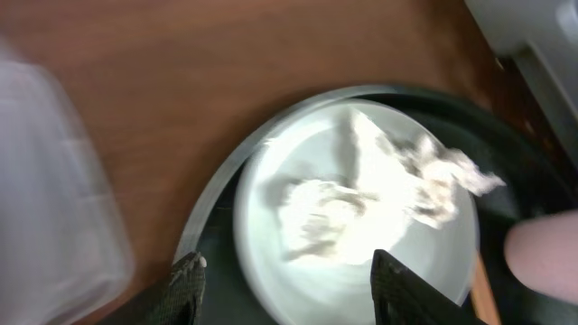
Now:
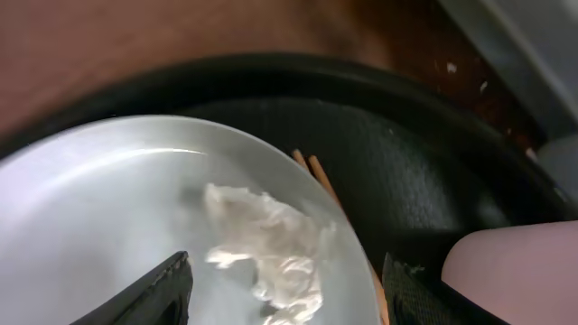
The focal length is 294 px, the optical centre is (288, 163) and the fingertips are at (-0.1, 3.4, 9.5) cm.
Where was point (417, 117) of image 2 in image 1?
[508, 149]
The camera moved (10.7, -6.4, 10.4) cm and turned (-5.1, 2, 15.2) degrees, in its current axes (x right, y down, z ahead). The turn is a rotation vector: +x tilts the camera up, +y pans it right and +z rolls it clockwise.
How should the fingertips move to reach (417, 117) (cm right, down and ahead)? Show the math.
Match in image 1: (508, 149)
Lens distortion: small
With the camera's turn undone = (508, 149) rotated by (5.1, -2, -15.2) degrees = (481, 68)
Parallax in x = 481 − 417 = 64 px
Pixels from centre = 481 − 288 = 193 px
Depth = (focal length × move right − pixels from centre × move ahead) / parallax = (294 × 10.7 − 193 × 10.4) / 64 = (3145.8 − 2007.2) / 64 = 1138.6 / 64 = 17.8 cm
Right of the camera = (x − centre x) × depth / focal length = (417 − 288) × 17.8 / 294 = 7.8 cm
Down from the camera = (y − centre y) × depth / focal length = (117 − 163) × 17.8 / 294 = -2.8 cm
Offset = (right, down, depth) − fingertips = (7.8, -2.8, 17.8) − (-0.1, 3.4, 9.5) = (7.9, -6.2, 8.3) cm
Would the fingertips close on that exact spot? no
